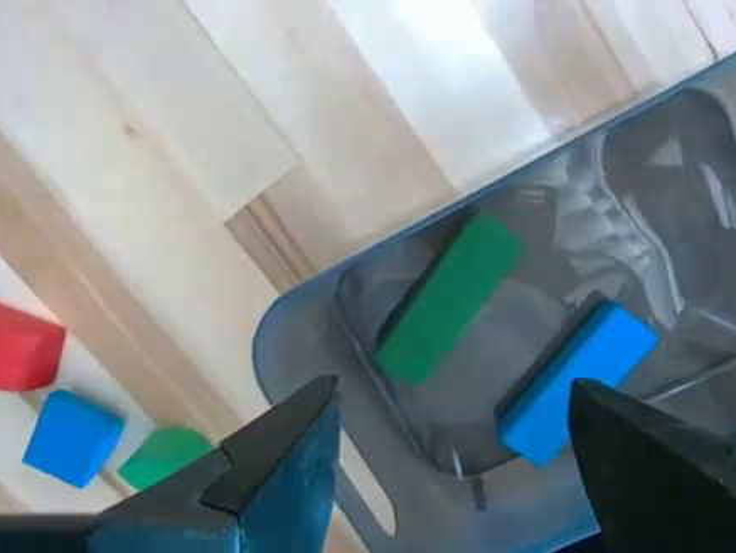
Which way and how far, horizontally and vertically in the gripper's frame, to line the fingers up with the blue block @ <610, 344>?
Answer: right 2.9 inches, then down 1.4 inches
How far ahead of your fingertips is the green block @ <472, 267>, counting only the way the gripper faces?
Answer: approx. 4.4 inches
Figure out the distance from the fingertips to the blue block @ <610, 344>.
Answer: approx. 5.3 inches
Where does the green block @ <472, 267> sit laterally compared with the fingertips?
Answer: right 0.6 inches
